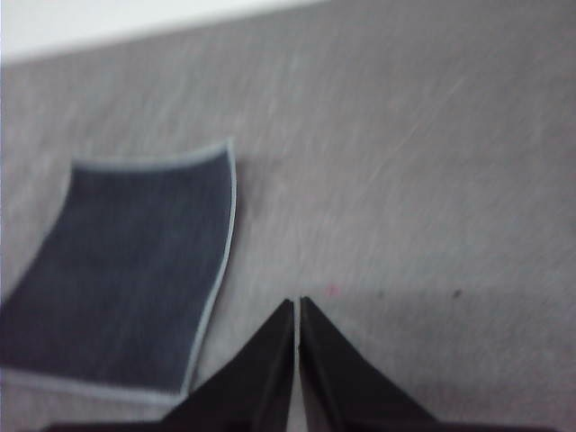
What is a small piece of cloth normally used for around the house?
Wiping or drying things
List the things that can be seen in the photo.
There is a dark cloth-like piece with a pale edge, a grey surface with small specks, and a dark pointed shape at the bottom.
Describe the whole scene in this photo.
A dark, roughly four-sided piece that looks like cloth, with a pale edge, lies on the left of a worn grey surface. The surface has some small specks on it, and a dark, blurry pointed shape, likely part of the gripper, reaches in from the bottom edge. The picture is dim and a little blurry.
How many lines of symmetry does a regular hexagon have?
A regular hexagon has six lines of symmetry.
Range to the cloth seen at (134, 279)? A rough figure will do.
About 374 mm from the camera.
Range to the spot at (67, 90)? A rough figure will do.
Somewhere near 649 mm.
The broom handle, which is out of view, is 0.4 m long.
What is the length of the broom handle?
The broom handle is 0.4 m long.
